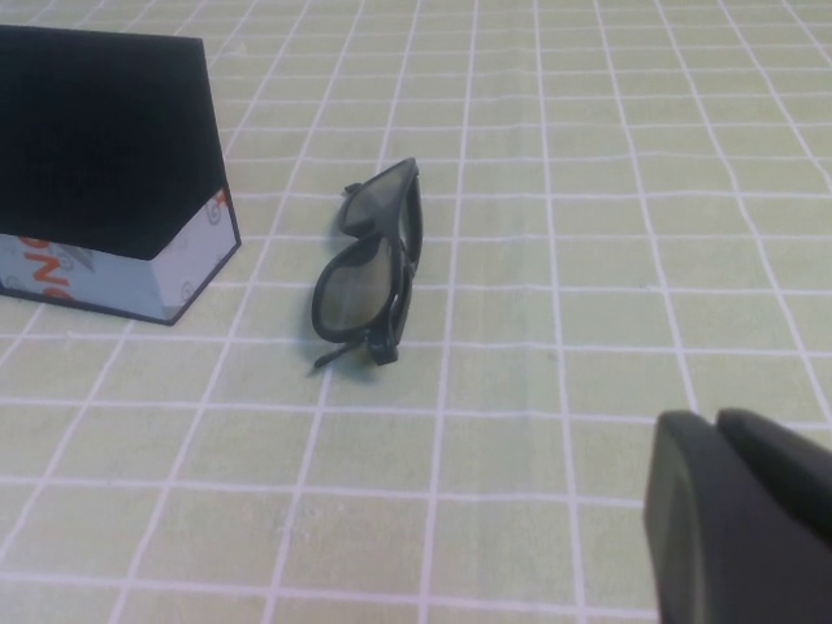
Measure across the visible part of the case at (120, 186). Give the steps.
True span ≈ 12.5 cm
Edges: (120, 34), (120, 315)
Span in the image = 315 − 34 = 281 px
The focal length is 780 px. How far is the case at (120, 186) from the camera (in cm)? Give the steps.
Depth = focal length × true span ÷ span in the image = 780 × 12.5 ÷ 281 = 34.7 cm
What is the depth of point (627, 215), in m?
0.419
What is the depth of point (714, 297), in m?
0.365
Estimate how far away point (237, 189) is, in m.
0.449
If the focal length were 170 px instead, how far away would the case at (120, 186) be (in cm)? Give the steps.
Depth = focal length × true span ÷ span in the image = 170 × 12.5 ÷ 281 = 7.6 cm
